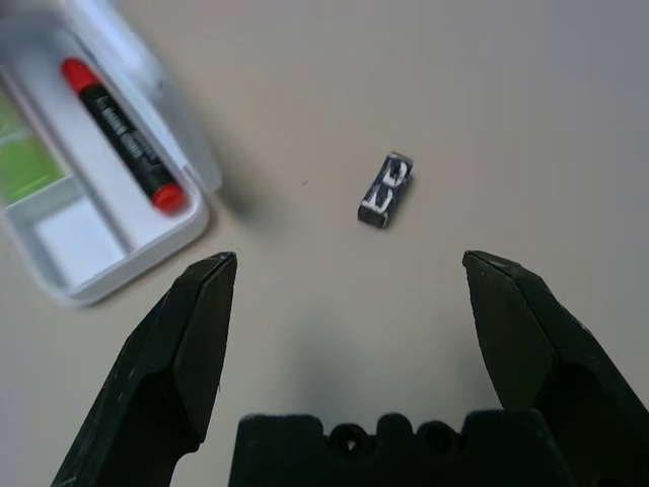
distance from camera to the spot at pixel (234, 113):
25.0 centimeters
